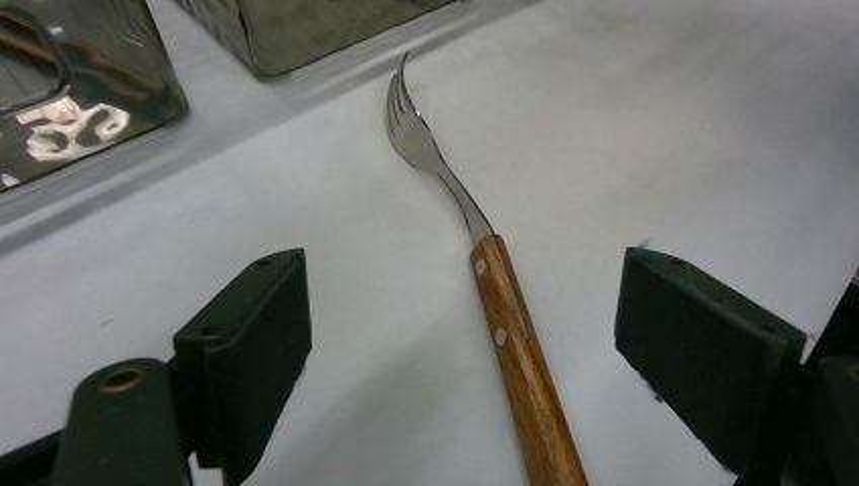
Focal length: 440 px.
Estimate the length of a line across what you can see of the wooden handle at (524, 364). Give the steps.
Physical size ≈ 1.4 cm
Edges: (504, 372), (544, 358)
Size in the image = √((544 - 504)² + (372 - 358)²) = 42 px
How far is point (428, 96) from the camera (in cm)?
21.8
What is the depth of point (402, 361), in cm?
14.6
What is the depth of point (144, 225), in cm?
16.2
